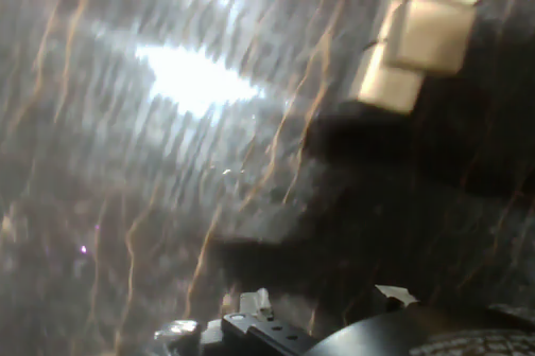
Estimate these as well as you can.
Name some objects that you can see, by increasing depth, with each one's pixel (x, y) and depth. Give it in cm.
1. wooden block: [432, 37]; 22.0 cm
2. wooden block: [378, 85]; 25.4 cm

